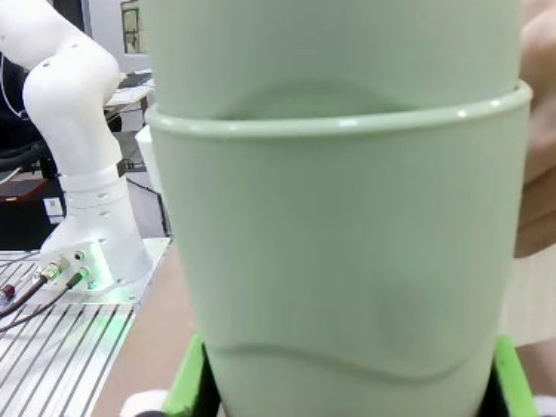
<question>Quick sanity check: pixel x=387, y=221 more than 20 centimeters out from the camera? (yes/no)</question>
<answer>no</answer>
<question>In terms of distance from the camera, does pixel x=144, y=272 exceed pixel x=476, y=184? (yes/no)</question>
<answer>yes</answer>
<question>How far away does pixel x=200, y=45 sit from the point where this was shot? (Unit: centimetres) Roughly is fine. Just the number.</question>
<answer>7</answer>
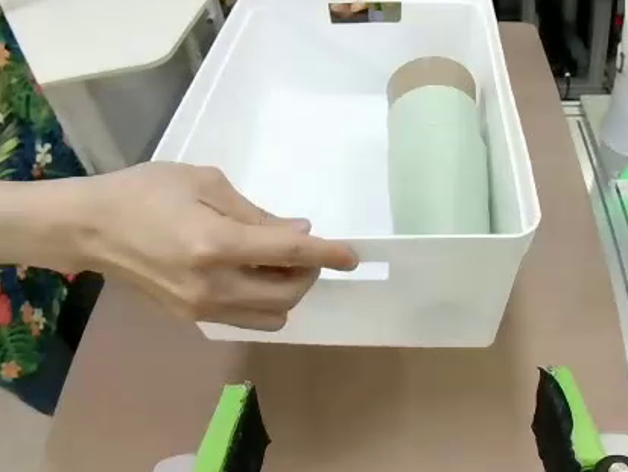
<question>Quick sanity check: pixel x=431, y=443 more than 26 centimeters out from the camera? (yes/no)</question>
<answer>yes</answer>
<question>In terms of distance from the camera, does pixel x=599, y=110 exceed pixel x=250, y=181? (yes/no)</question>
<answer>yes</answer>
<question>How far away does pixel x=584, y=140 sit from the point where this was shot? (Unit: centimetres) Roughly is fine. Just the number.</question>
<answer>89</answer>
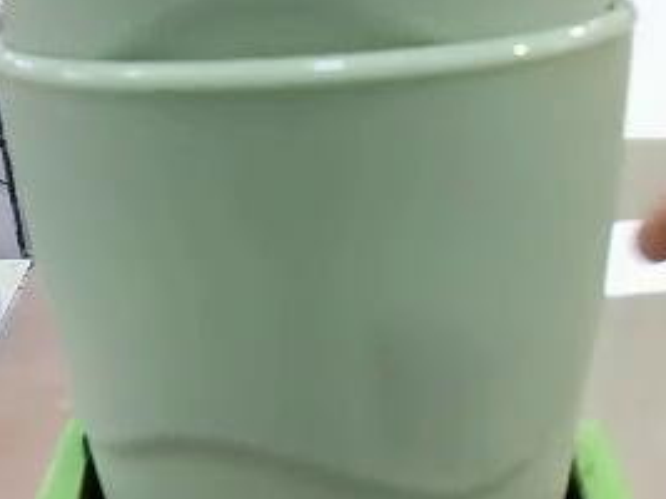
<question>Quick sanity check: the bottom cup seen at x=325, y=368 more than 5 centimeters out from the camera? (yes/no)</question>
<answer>yes</answer>
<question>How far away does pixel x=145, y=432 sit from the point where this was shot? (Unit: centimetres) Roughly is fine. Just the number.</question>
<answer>8</answer>
